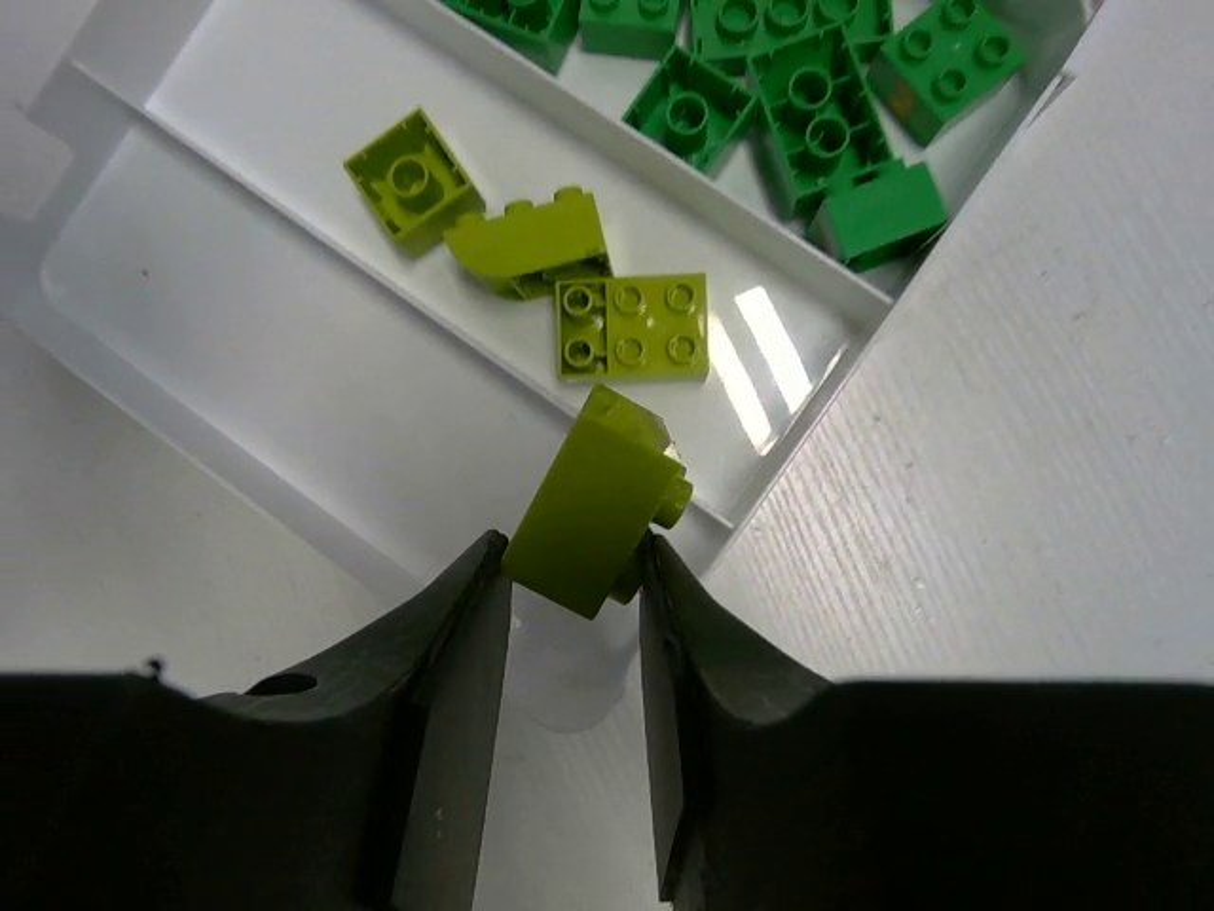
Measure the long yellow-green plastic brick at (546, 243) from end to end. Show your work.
Physical span ≈ 4.2 cm
Edges: (464, 267), (599, 228)
Span in the image = √((599 − 464)² + (267 − 228)²) = 141 px
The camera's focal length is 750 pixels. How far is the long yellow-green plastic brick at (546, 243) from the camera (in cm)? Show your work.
Distance from the camera = focal length × physical span / span in the image = 750 × 4.2 / 141 = 22.3 cm
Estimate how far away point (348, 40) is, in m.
0.263
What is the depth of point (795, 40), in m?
0.225
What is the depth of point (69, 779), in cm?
3.1
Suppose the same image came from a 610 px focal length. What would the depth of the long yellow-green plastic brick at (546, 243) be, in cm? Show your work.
Distance from the camera = focal length × physical span / span in the image = 610 × 4.2 / 141 = 18.2 cm
